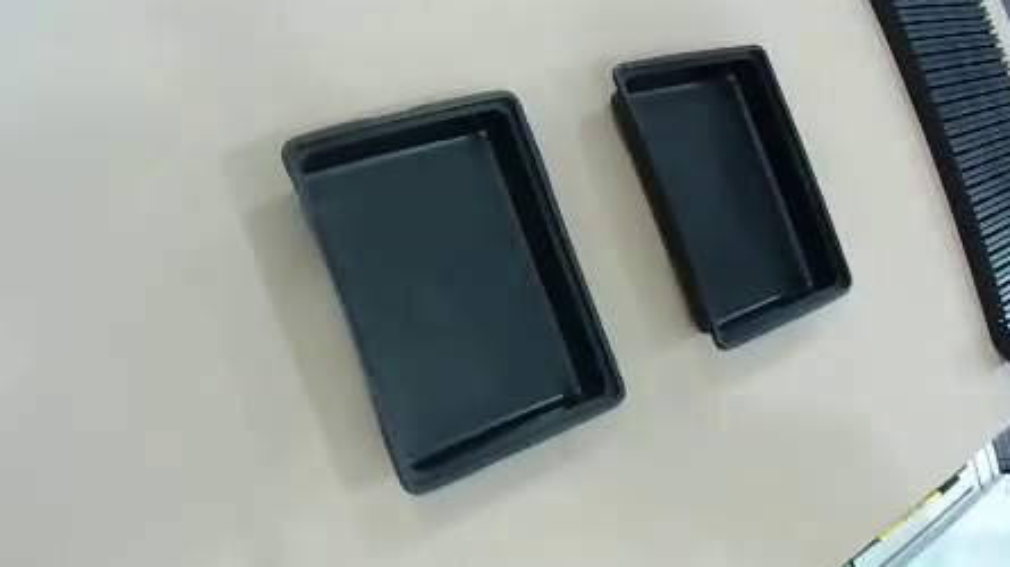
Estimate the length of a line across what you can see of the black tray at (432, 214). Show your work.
Real span ≈ 18.9 cm
Opposite edges: (397, 116), (517, 449)
Span in the image = √((517 − 397)² + (449 − 116)²) = 354 px
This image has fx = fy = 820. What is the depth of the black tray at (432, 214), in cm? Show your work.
Distance from the camera = focal length × real span ÷ span in the image = 820 × 18.9 ÷ 354 = 43.8 cm
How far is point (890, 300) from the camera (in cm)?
62.3
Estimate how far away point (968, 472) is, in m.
0.87
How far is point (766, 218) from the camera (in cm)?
56.1
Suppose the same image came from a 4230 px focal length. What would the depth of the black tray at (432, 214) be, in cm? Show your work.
Distance from the camera = focal length × real span ÷ span in the image = 4230 × 18.9 ÷ 354 = 225.8 cm
